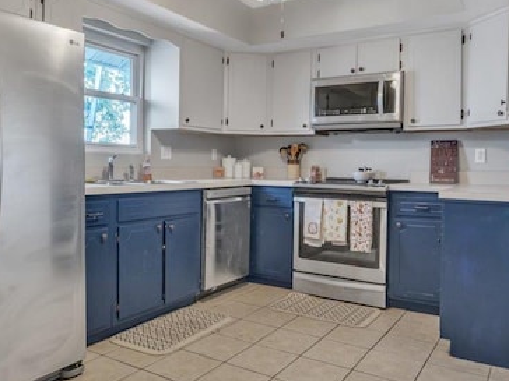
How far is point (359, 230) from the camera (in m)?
3.48
